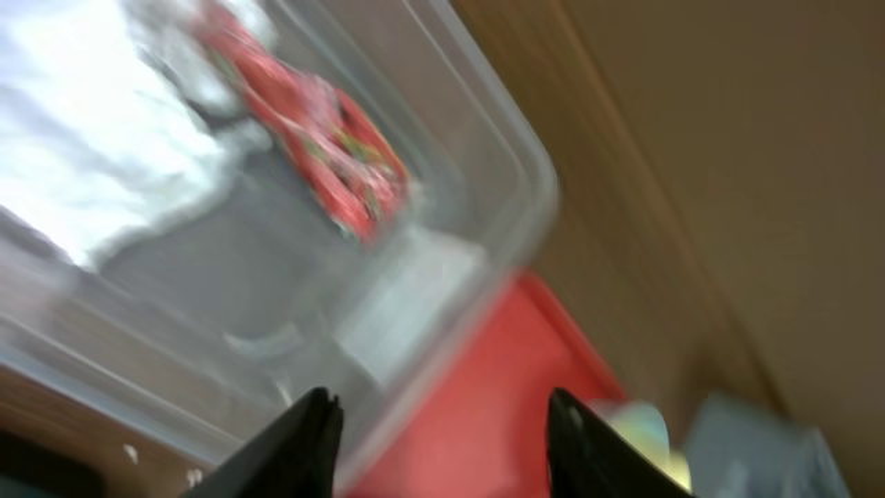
(1) Check the distance from my fingertips to the red tray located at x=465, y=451.
Solution: 28.0cm.
